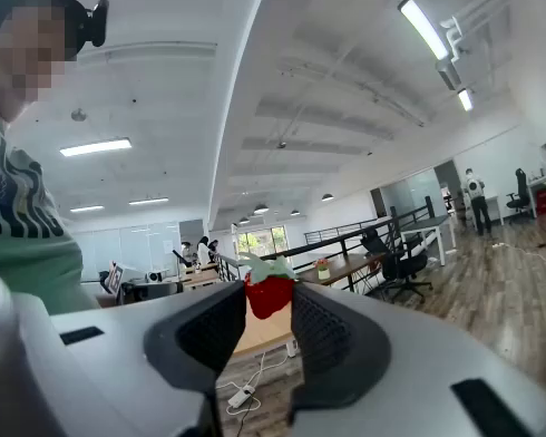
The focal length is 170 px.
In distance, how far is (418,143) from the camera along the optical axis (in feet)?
14.379

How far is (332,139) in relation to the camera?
496.8cm

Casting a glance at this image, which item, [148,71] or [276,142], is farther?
[276,142]

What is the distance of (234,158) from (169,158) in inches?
126.46

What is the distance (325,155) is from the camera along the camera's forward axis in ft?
19.213

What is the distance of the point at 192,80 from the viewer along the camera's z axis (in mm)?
1948

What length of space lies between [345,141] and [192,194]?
591.1 cm

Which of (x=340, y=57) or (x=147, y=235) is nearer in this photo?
(x=340, y=57)

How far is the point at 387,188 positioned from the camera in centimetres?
697.0

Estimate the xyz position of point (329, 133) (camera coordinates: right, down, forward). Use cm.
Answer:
(169.1, -251.6, 449.2)

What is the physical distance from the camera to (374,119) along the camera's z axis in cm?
383.2

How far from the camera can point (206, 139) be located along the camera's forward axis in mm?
3549

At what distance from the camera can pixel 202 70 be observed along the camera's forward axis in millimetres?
1824

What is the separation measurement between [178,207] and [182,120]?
3.708 meters

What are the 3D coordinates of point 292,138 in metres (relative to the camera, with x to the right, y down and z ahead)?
(0.573, -2.303, 4.527)

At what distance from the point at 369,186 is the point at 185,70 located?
7.057 metres
